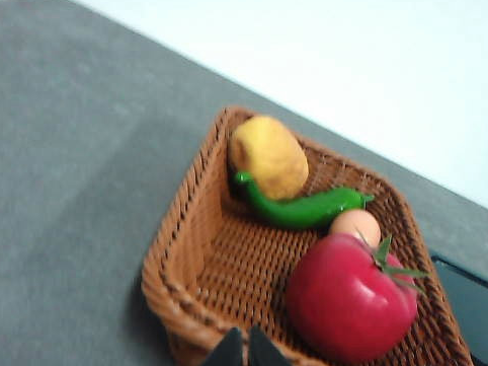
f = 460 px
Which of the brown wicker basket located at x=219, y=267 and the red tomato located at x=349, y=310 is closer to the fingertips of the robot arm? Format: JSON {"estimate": "red tomato"}
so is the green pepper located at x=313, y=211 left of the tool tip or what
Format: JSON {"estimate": false}
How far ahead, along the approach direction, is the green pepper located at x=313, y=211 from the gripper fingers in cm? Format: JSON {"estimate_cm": 26.9}
